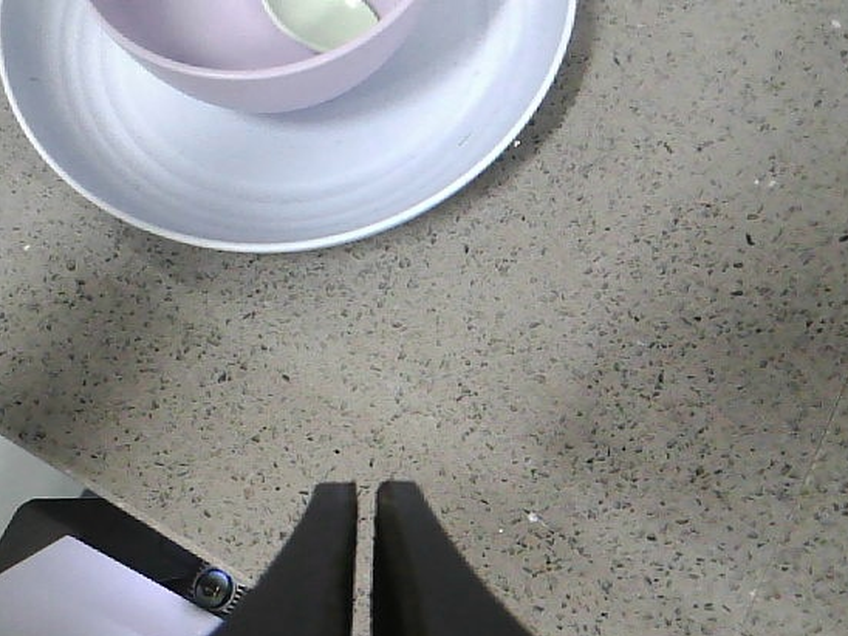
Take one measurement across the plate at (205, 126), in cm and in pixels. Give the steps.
Physical size: about 17.8 cm
Opposite edges: (22, 126), (523, 126)
Apparent size = 523 - 22 = 501 px
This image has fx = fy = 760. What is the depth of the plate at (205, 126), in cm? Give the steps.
Depth = focal length * physical size / apparent size = 760 * 17.8 / 501 = 27.0 cm
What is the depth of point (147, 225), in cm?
26.5
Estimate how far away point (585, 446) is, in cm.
25.9
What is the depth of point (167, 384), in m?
0.28
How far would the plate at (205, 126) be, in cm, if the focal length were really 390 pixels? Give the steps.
Depth = focal length * physical size / apparent size = 390 * 17.8 / 501 = 13.9 cm
